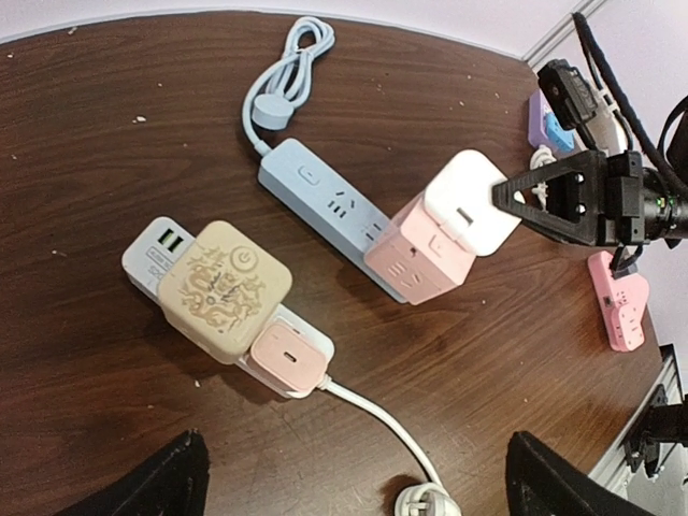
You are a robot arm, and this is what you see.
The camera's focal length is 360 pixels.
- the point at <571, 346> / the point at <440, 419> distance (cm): 23
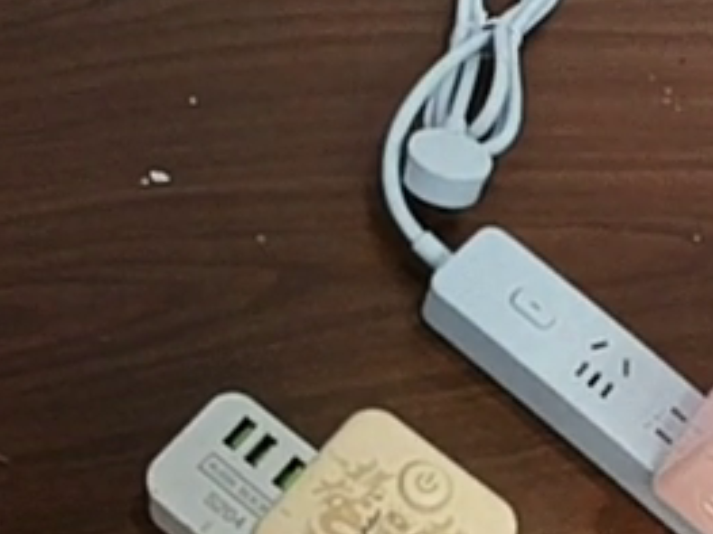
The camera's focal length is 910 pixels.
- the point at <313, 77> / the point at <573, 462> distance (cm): 22
